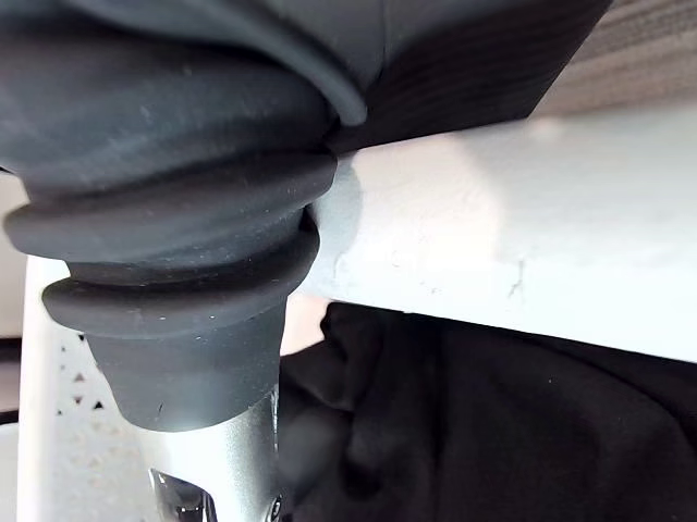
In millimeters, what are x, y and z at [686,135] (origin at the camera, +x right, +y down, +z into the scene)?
(43, -17, 40)

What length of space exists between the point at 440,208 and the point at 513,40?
0.036 meters

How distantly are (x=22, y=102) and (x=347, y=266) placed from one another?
56 millimetres

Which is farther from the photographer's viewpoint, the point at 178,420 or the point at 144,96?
the point at 178,420

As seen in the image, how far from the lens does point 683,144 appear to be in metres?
0.040

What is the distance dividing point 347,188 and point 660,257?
50 millimetres

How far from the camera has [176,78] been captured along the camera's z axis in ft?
0.127

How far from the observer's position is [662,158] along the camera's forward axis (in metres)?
0.041

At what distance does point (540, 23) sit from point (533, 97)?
20 millimetres

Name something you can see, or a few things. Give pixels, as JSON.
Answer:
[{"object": "black garment", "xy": [490, 435]}]

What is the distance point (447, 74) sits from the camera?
0.210ft

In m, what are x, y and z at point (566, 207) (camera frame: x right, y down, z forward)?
(0.033, -0.010, 0.047)

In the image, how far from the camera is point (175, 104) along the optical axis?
0.132 ft

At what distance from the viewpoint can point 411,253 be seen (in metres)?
0.064

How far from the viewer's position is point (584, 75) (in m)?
0.484

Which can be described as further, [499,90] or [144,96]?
[499,90]

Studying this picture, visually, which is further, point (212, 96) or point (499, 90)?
point (499, 90)

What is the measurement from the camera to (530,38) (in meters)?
0.065
